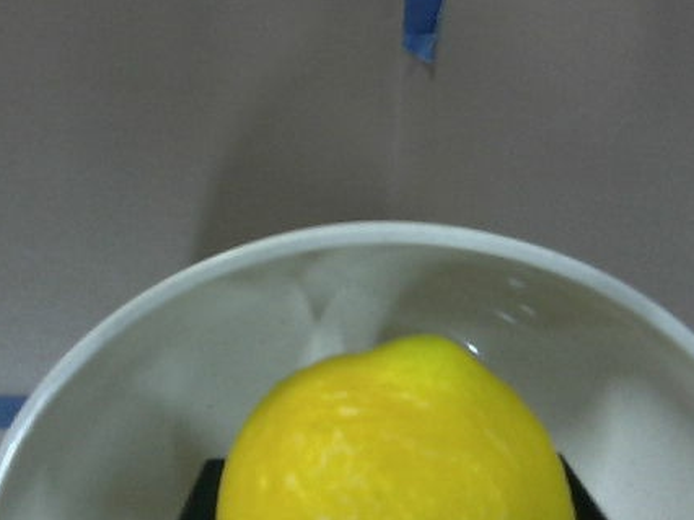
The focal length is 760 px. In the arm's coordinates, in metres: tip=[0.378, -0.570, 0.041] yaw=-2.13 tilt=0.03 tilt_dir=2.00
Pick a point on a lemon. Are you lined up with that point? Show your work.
Lemon: pixel (391, 481)
Spot straight below the gripper: (380, 493)
Error right in the picture ~ 0.001 m
Error up in the picture ~ 0.012 m
Picture right, in the arm's axes = (cos(yaw), sin(yaw)) = (cos(-2.13), sin(-2.13)) = (-0.531, -0.848)
Picture up, in the arm's axes = (-sin(yaw), cos(yaw)) = (0.848, -0.531)
Move = error right * picture right + error up * picture up = 0.001 * (-0.531, -0.848) + 0.012 * (0.848, -0.531) = (0.010, -0.007) m
Goal = tip + move = (0.378, -0.570) + (0.010, -0.007) = (0.388, -0.577) m
Length of the move = sqrt(0.010**2 + (-0.007)**2) = 0.012 m
Lined up (within 0.02 m)? 0.012 < 0.02, so yes
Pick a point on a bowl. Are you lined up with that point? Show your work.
Bowl: pixel (300, 294)
Spot straight below the gripper: (380, 493)
Error right in the picture ~ -0.020 m
Error up in the picture ~ 0.030 m
Picture right, in the arm's axes = (cos(yaw), sin(yaw)) = (cos(-2.13), sin(-2.13)) = (-0.531, -0.848)
Picture up, in the arm's axes = (-sin(yaw), cos(yaw)) = (0.848, -0.531)
Move = error right * picture right + error up * picture up = -0.020 * (-0.531, -0.848) + 0.030 * (0.848, -0.531) = (0.036, 0.001) m
Goal = tip + move = (0.378, -0.570) + (0.036, 0.001) = (0.414, -0.569) m
Length of the move = sqrt(0.036**2 + 0.001**2) = 0.036 m
Lined up (within 0.02 m)? 0.036 >= 0.02, so no
